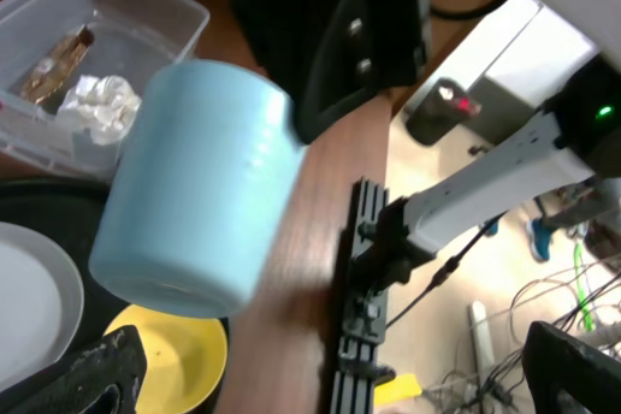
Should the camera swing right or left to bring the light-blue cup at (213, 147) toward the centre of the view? left
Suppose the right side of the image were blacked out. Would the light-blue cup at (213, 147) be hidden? no
